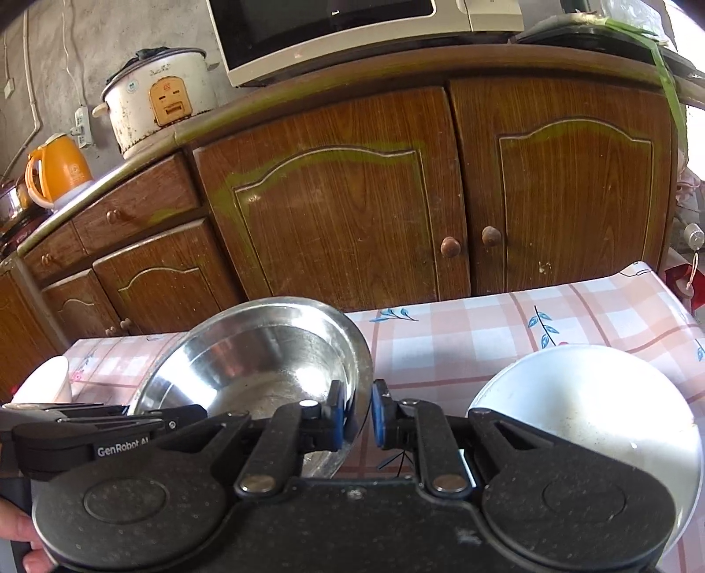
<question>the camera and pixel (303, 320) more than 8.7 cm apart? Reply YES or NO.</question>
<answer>YES</answer>
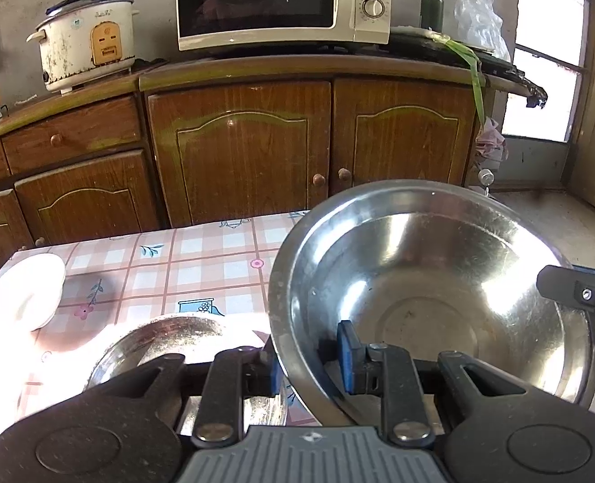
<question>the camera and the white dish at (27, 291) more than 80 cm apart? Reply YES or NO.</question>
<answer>NO</answer>
